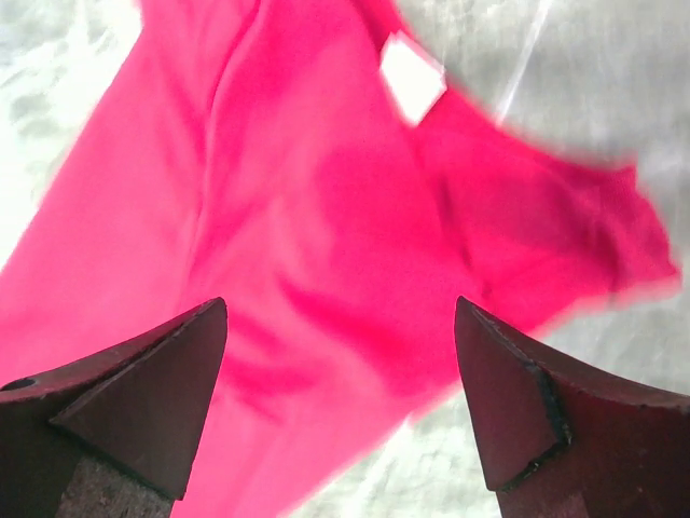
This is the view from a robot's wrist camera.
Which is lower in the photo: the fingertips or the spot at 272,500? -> the spot at 272,500
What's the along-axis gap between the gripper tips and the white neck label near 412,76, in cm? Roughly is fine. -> 9 cm
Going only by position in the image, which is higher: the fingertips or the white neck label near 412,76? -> the white neck label near 412,76
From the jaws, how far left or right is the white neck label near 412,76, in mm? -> 29 mm right
